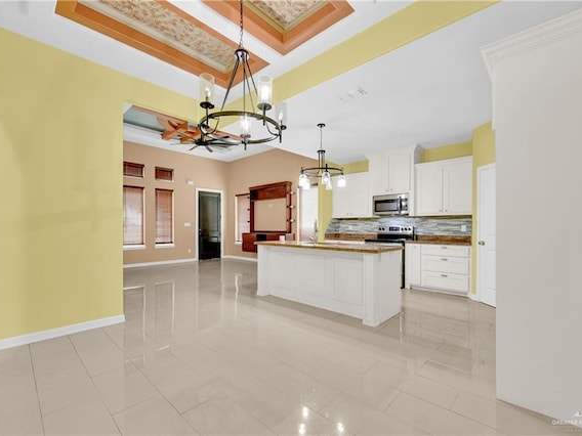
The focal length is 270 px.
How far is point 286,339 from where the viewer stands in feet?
9.13

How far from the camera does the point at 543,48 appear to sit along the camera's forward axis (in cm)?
178

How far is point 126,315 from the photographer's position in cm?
343

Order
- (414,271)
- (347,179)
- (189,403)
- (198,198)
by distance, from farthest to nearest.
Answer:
(198,198)
(347,179)
(414,271)
(189,403)

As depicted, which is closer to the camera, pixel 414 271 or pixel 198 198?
pixel 414 271

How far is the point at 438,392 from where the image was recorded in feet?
6.37

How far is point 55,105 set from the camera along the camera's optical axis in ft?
9.18

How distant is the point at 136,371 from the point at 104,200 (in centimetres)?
196

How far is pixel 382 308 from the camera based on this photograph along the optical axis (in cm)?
333

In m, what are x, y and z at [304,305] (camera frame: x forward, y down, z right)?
(3.90, 1.25, 0.19)

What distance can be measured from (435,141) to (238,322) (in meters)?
4.49

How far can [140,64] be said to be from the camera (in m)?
3.10

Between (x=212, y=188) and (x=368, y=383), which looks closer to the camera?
(x=368, y=383)

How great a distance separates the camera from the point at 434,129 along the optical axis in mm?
4355

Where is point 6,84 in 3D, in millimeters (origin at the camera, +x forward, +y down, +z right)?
(2537, -1284, -2734)

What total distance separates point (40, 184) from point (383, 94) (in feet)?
12.5

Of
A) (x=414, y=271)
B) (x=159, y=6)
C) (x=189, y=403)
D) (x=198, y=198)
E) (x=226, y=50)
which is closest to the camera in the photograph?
(x=189, y=403)

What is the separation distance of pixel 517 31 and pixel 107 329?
4.73 m

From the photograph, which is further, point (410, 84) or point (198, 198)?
point (198, 198)

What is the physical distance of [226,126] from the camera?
166 inches

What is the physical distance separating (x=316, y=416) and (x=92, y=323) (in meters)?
2.72

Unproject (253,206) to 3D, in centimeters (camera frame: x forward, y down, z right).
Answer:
(868, -37, -121)

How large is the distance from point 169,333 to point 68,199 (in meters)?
1.81
